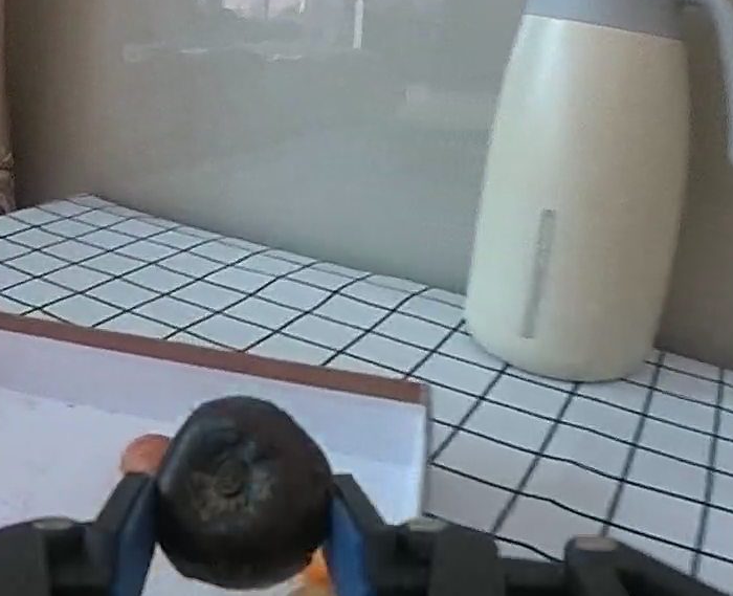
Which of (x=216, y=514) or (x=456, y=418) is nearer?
(x=216, y=514)

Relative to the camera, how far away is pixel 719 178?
0.510m

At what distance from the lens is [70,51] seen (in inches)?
29.30

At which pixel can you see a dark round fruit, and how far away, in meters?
[242, 507], 0.129 meters

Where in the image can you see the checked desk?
(732, 455)

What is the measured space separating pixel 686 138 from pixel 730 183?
8.0 cm

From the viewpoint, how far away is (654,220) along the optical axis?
457 millimetres

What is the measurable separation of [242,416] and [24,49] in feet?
2.567

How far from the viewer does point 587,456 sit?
404 millimetres

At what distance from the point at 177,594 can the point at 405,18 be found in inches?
18.32

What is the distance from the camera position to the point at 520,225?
0.466 meters

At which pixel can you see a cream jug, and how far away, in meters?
[585,161], 0.440 meters

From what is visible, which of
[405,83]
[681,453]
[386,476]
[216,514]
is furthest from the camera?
[405,83]

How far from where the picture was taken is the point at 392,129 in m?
0.614

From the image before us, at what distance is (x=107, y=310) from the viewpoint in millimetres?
508

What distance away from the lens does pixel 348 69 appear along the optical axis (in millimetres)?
616

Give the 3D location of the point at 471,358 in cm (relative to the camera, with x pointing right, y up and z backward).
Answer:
(6.9, -3.9, -50.2)

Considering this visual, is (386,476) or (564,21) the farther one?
(564,21)

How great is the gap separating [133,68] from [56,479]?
1.642 ft

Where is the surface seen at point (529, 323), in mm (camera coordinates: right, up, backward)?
(101, -15, -476)
